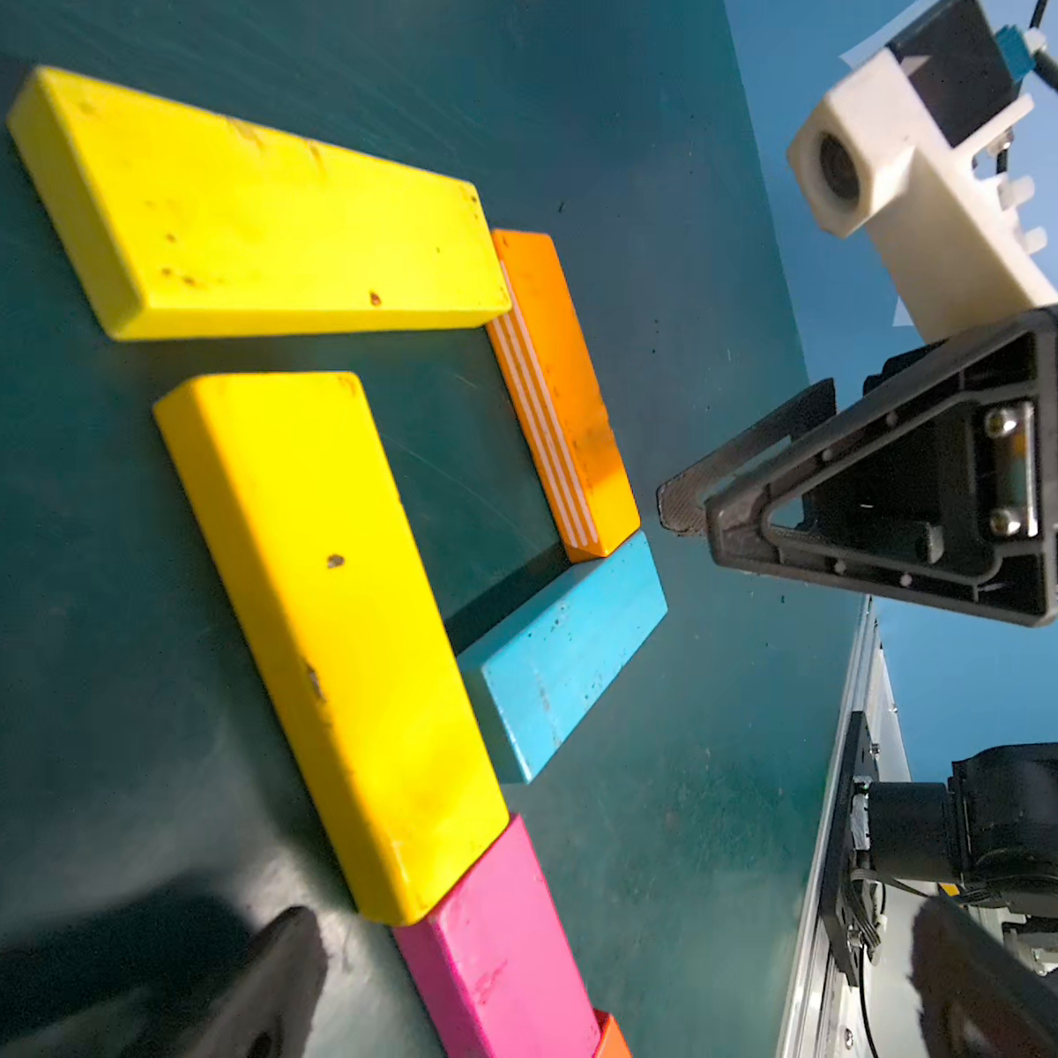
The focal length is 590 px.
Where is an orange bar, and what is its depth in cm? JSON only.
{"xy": [542, 358], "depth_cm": 15.7}
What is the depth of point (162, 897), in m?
0.084
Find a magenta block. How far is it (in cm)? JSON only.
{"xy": [489, 960], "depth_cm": 11.6}
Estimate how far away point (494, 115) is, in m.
0.174
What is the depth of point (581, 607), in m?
0.156
